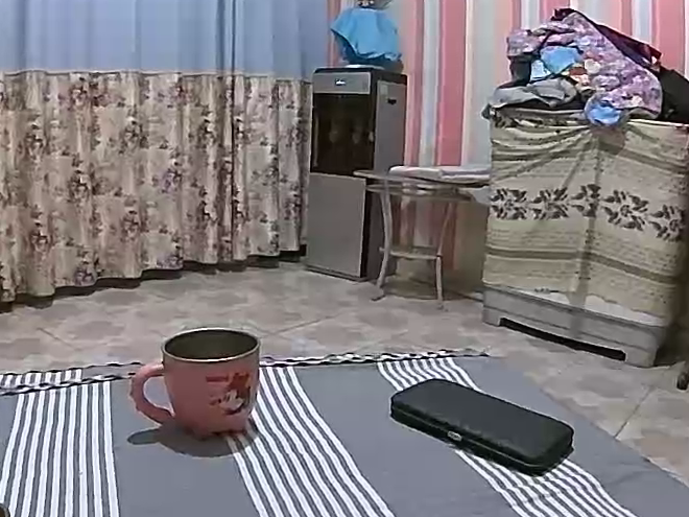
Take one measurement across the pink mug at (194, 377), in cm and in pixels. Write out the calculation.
Physical size: about 9.1 cm
Edges: (194, 330), (194, 437)
Size in pixels = 437 - 330 = 107 px
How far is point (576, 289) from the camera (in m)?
2.136
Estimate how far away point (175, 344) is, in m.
0.534
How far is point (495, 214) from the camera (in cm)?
233.3
